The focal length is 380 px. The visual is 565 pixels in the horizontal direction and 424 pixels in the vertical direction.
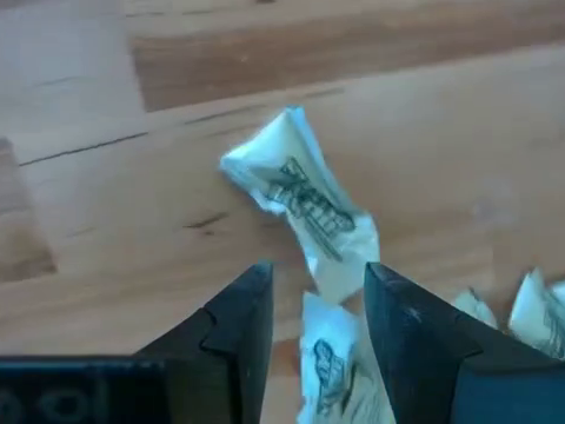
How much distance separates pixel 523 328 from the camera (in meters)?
0.14

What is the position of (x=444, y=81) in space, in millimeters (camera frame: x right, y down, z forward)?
(53, -42, 123)

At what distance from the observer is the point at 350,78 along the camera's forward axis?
0.12 metres

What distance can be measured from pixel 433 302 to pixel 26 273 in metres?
0.12

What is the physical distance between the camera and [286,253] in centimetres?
13.2

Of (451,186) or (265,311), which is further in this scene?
(451,186)

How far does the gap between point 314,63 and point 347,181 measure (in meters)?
0.04

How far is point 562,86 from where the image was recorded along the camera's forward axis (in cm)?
13.0

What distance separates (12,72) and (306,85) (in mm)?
82

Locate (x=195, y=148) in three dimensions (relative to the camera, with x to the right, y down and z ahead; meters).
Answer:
(-0.027, -0.019, 0.118)

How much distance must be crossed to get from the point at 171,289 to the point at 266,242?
0.118ft

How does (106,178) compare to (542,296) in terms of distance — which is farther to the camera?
(542,296)

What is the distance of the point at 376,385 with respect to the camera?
14.5 cm

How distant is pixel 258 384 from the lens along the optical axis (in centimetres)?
8.2

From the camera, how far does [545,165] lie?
138 mm

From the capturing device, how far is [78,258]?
0.400ft

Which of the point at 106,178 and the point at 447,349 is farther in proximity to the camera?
the point at 106,178

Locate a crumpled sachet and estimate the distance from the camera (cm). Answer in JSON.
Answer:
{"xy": [310, 212], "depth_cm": 12.1}
